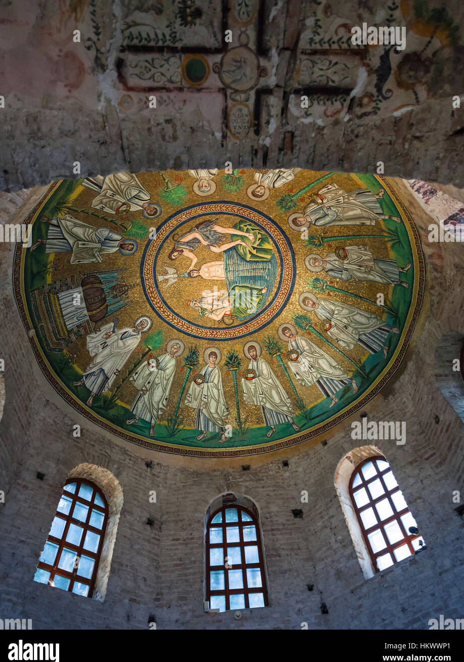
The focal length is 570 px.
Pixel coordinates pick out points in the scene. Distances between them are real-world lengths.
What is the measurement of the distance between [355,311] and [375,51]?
6659mm

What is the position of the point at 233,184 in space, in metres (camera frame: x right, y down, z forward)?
(0.02, -2.59, 10.12)

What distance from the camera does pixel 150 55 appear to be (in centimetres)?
455

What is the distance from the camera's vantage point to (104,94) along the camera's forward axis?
4638 millimetres

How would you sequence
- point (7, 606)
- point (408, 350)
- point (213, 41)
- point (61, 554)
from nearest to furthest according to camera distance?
point (213, 41)
point (7, 606)
point (61, 554)
point (408, 350)

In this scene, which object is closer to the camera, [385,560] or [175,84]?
[175,84]

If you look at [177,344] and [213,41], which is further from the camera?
[177,344]

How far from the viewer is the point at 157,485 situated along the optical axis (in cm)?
1037

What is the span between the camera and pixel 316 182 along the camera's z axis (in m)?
9.83

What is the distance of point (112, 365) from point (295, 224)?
434 centimetres

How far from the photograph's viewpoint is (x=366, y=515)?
30.4ft

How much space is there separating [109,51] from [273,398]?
799 centimetres

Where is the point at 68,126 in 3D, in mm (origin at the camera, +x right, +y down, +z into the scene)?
(-1353, -1690, 4710)

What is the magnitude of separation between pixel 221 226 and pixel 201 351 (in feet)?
8.29

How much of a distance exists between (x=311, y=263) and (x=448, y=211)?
3492mm

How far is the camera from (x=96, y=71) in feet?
14.9

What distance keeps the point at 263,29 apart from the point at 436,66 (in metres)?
1.41

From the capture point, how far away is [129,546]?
911 centimetres

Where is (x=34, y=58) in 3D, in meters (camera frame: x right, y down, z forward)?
(-1.52, -2.10, 4.38)

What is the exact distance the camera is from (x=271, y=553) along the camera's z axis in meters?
9.34

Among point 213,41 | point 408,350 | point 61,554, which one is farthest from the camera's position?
point 408,350

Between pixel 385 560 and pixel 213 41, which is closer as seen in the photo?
pixel 213 41

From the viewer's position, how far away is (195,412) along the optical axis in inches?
448
